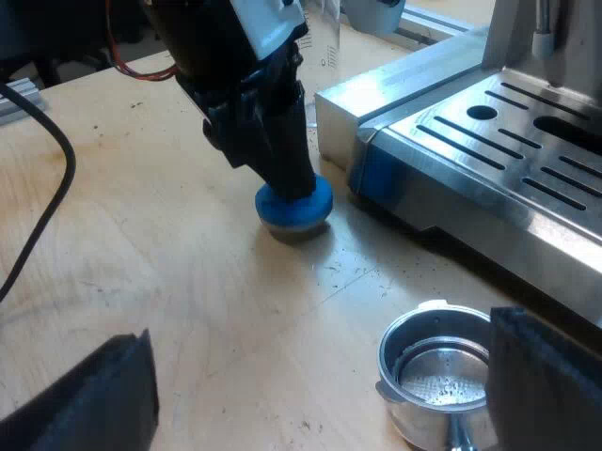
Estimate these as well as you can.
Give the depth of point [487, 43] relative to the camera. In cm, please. 41.7
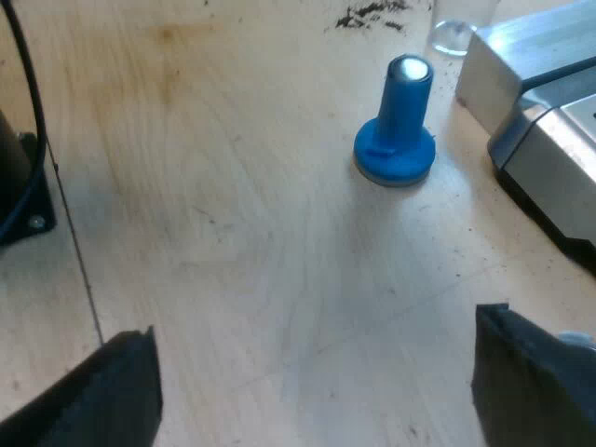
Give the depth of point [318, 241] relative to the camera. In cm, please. 32.8
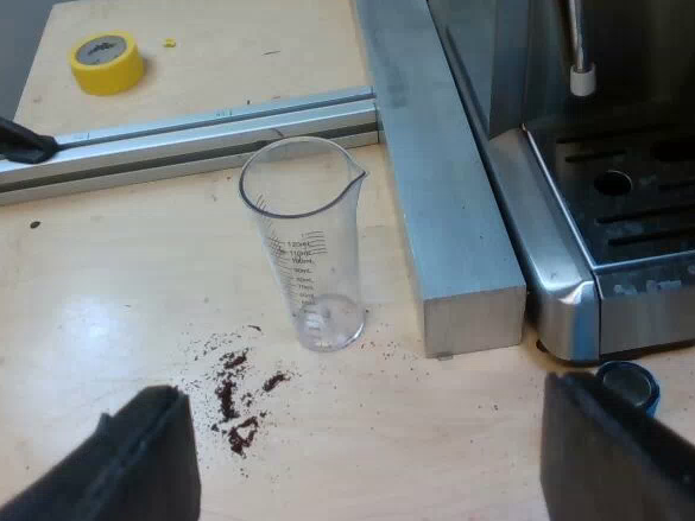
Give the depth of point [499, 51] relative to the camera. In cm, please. 38.7
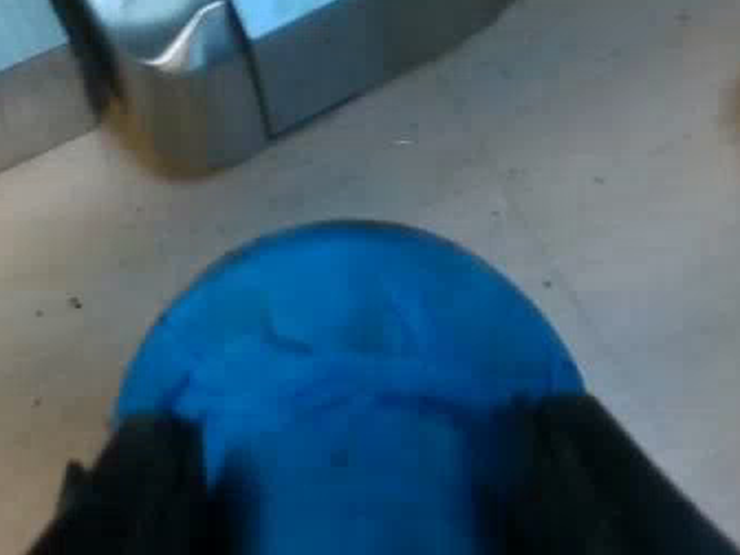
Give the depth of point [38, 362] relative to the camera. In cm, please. 28.9
